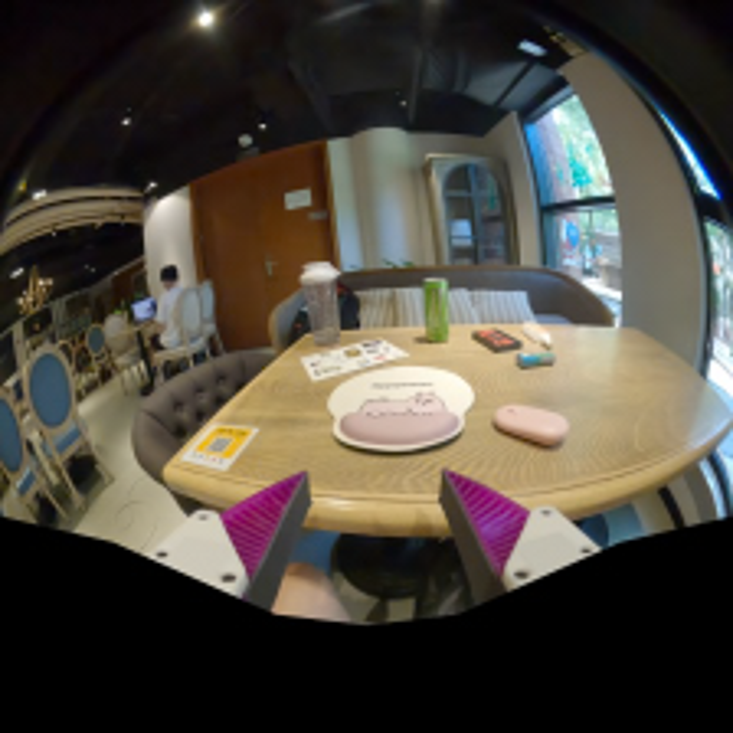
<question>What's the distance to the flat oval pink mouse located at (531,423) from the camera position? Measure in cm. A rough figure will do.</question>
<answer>31cm</answer>
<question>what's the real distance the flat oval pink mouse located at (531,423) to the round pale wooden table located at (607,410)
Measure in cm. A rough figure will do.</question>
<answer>16cm</answer>
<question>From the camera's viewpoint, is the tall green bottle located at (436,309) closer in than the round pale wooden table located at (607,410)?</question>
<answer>no</answer>
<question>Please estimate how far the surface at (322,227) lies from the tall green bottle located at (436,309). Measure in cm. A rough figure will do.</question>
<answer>277cm</answer>
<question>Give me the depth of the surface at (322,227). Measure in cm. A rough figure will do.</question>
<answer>292cm</answer>
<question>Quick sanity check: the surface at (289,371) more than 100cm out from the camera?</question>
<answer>no</answer>
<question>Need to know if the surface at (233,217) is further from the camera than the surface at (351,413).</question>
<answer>yes</answer>
